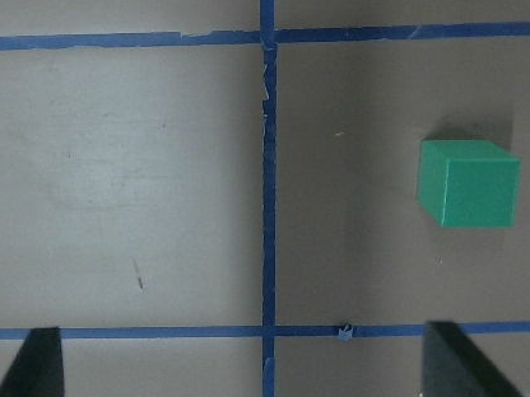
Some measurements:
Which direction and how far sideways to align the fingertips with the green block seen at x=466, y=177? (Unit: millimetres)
right by 168 mm

